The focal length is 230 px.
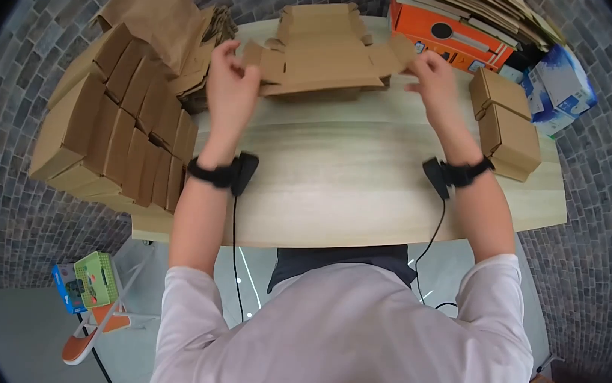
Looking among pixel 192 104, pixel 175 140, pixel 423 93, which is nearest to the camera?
pixel 423 93

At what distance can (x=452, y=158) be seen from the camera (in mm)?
283

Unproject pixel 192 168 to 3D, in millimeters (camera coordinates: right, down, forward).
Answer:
(-160, -33, 299)

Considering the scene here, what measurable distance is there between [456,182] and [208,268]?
413 millimetres

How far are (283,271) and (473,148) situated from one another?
47.8 centimetres

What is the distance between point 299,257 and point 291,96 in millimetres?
356

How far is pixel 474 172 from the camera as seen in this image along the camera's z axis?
0.880 ft

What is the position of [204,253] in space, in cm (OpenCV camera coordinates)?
(-15.0, 8.9, 30.9)

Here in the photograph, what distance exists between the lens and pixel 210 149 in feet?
0.933

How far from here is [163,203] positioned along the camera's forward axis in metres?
0.350

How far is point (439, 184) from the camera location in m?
0.331

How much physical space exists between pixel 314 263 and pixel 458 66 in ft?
1.987

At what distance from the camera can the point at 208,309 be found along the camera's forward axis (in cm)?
25.6

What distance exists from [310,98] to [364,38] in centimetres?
16.7

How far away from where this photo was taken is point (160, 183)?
342mm

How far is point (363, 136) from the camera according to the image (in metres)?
0.428

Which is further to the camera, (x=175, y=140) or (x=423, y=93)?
(x=175, y=140)

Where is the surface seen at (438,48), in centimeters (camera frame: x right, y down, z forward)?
(31.2, -34.7, 40.8)

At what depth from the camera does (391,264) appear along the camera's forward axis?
0.498 metres

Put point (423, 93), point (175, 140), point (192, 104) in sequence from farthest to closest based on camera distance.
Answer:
point (192, 104) → point (175, 140) → point (423, 93)

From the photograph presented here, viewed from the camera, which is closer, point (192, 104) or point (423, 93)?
point (423, 93)

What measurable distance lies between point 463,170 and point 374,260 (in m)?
0.294
